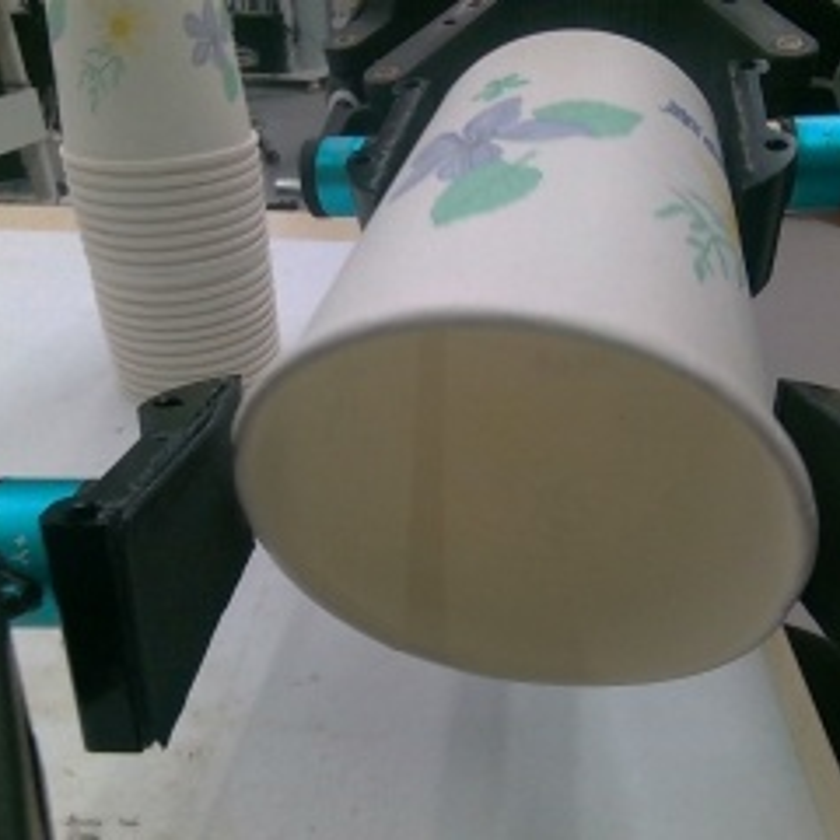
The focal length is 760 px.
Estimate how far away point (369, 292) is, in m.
0.089
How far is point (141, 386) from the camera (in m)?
0.314
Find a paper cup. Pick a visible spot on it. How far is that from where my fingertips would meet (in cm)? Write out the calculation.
Where the fingertips would meet: at (502, 470), depth ≈ 11.4 cm
Paper cup: at (523, 481), depth ≈ 9.2 cm
Ahead = object depth - fingertip depth = 9.2 - 11.4 = -2.2 cm
Right of the fingertips ≈ 0.1 cm
Down from the fingertips ≈ 0.0 cm
Straight-line distance = sqrt(ahead^2 + right^2 + down^2) = sqrt((-2.2)^2 + 0.1^2 + 0.0^2) = 2.2 cm
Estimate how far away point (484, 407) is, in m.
0.087
